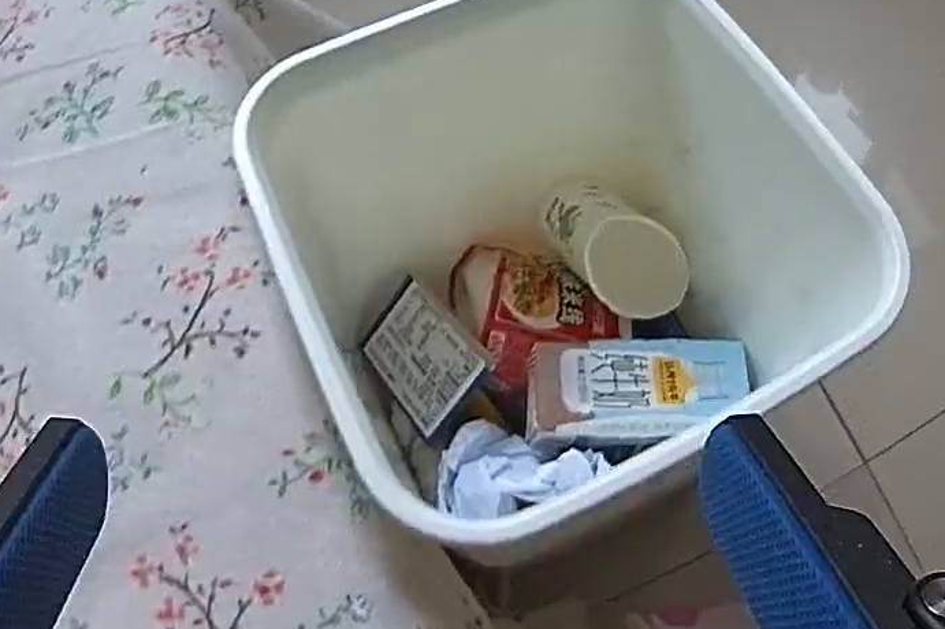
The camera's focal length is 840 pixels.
Would the paper cup have to shift to the right or to the left to be centred horizontally in the shot?
Answer:
left
Seen from the wrist camera, is moving the white bin @ (x=427, y=130) toward the paper cup a move to the right or to the left?
Answer:
right
Image question: is the white bin @ (x=427, y=130) up or down from the paper cup?
Answer:
up
Would you say the paper cup is wider than 3 inches? Reply YES or NO.
Answer:
NO
